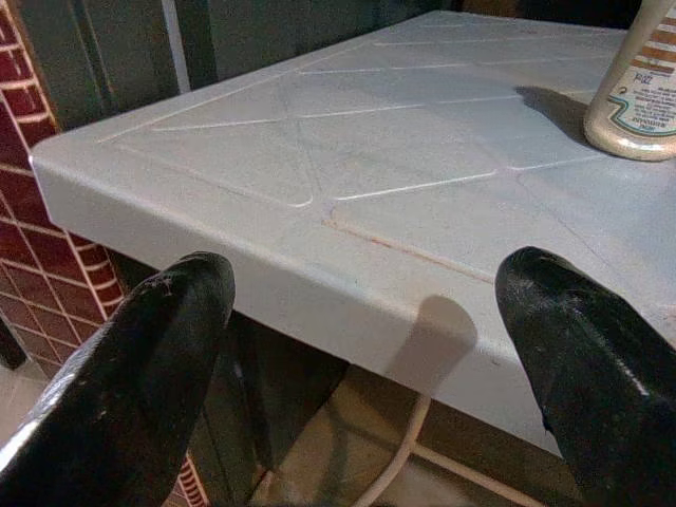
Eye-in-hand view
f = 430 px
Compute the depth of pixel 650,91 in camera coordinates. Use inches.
9.3 in
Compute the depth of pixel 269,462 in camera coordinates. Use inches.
30.0 in
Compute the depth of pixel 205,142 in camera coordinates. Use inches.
9.9 in
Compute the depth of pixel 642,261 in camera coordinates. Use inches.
6.8 in
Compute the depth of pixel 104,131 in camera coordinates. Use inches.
10.0 in
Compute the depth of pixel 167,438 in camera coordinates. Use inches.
2.7 in
